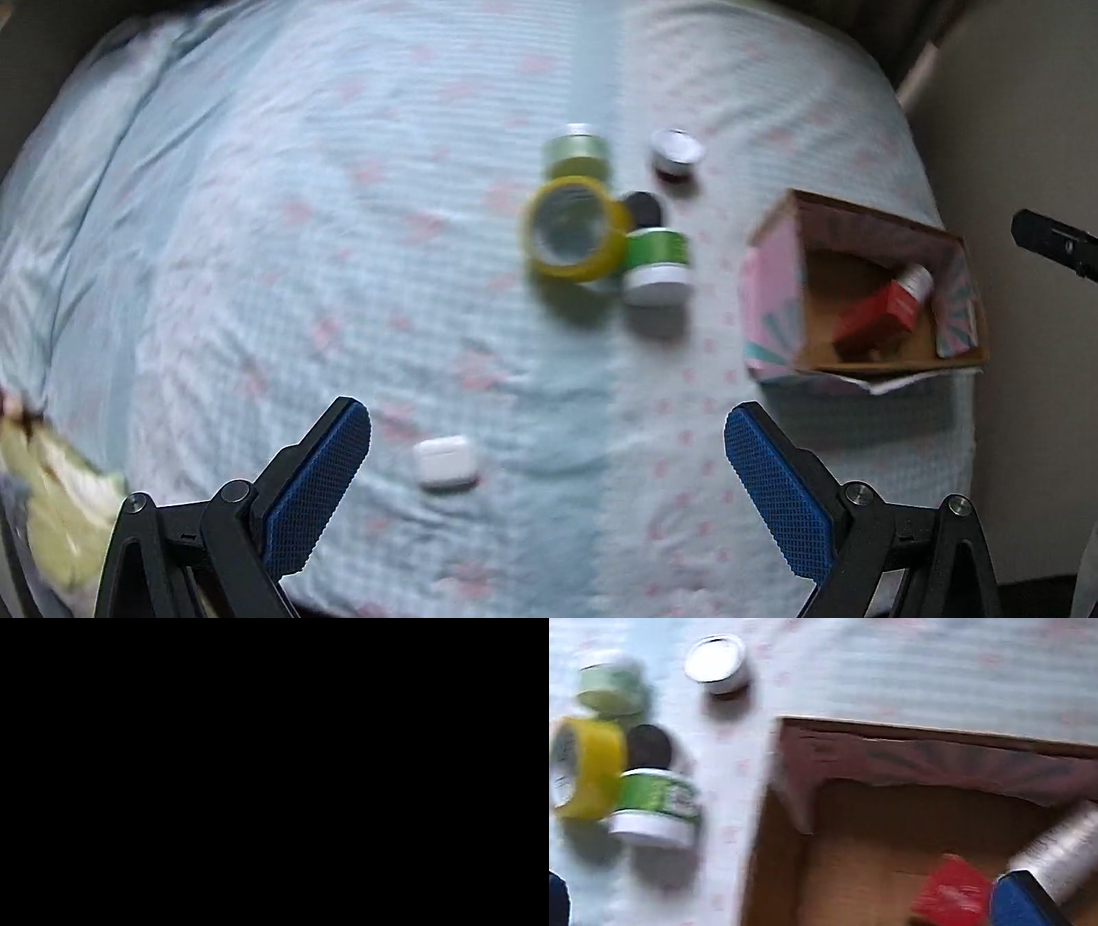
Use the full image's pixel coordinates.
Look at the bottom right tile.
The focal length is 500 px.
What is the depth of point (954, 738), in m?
0.32
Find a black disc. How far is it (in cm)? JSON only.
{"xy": [650, 745], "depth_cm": 43.2}
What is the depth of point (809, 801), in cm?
40.6
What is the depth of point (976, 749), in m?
0.33
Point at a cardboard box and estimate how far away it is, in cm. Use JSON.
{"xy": [776, 829], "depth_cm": 34.7}
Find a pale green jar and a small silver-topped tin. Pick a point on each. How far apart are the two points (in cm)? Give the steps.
Pale green jar: at (612, 683), depth ≈ 45.4 cm
Small silver-topped tin: at (718, 663), depth ≈ 45.7 cm
Gap across the image ≈ 10.3 cm
Depth gap = 45.7 - 45.4 = 0.3 cm
Total distance = √(gap across the image² + depth gap²) = √(10.3² + 0.3²) = 10.3 cm
